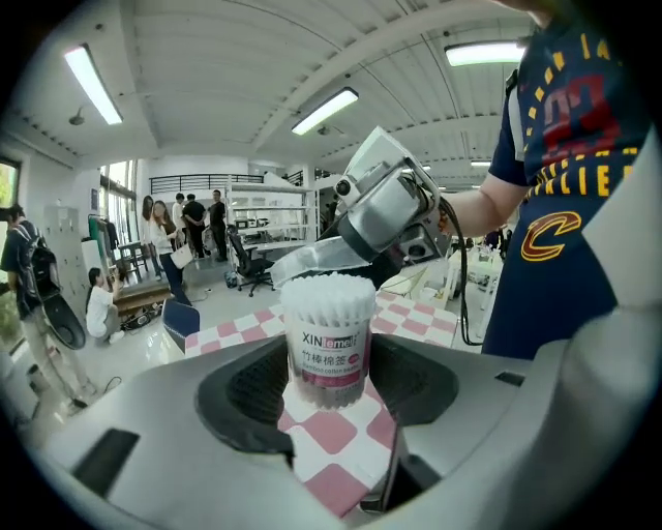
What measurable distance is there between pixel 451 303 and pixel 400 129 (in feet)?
10.729

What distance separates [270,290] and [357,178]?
269.4 centimetres

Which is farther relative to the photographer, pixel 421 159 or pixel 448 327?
pixel 421 159

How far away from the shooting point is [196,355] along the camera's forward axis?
1.082 ft

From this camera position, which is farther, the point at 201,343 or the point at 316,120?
the point at 316,120

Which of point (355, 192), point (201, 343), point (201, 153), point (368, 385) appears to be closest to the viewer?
point (355, 192)

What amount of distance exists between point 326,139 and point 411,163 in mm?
3878

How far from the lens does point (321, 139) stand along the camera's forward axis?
2.930 metres

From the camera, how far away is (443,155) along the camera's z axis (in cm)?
308.1

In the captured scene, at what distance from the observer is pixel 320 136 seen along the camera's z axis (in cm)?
278.0

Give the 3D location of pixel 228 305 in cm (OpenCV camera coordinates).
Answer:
(-150.6, 64.4, 204.8)

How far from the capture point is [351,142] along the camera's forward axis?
3083 millimetres

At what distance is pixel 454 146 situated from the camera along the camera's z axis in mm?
2497

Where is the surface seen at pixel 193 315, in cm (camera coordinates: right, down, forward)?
(-77.1, 30.0, 70.1)

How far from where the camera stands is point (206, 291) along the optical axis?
238.3cm

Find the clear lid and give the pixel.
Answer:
(309,261)

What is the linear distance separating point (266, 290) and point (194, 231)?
2.932 m

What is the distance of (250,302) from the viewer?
217.0 centimetres
